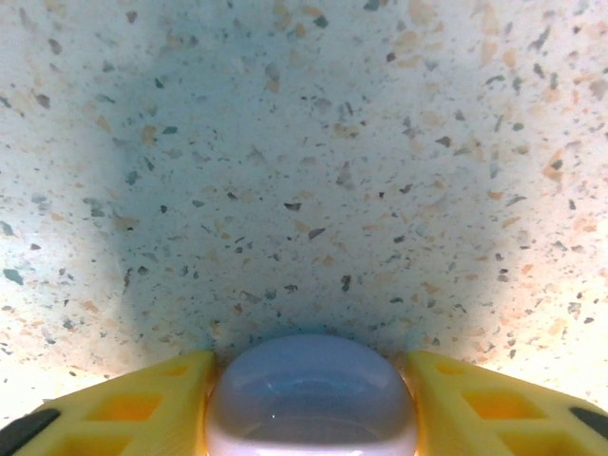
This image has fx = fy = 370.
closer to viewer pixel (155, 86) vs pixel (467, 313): pixel (155, 86)
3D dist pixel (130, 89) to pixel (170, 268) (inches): 1.4
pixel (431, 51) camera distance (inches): 2.4
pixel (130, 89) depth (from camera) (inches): 2.5
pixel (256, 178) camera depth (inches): 2.8
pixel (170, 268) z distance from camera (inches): 3.2
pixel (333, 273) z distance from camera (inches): 3.2
